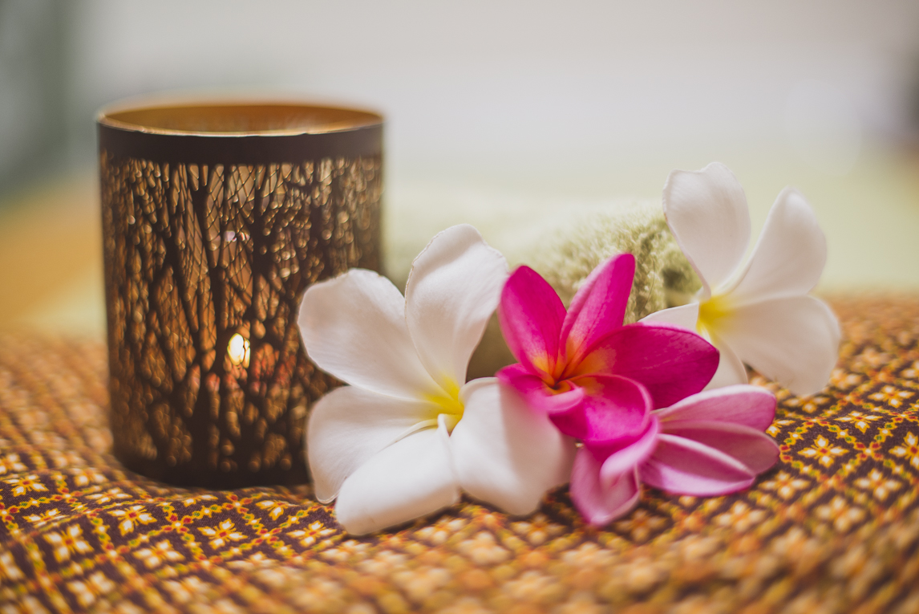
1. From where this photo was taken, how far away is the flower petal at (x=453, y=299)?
Somewhere near 247 mm.
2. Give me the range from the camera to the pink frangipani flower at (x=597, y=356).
The pink frangipani flower at (x=597, y=356) sits about 250 mm away.
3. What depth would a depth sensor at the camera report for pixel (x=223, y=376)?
Estimated at 292 mm.
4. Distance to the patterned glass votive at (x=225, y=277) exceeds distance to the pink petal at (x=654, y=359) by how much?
38 mm.
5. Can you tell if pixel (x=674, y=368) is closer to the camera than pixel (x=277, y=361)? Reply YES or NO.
YES.
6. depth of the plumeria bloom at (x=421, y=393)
Estimated at 263 mm.
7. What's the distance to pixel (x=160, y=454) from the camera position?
I'd say 302 mm.
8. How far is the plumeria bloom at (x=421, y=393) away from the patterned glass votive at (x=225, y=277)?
67 mm
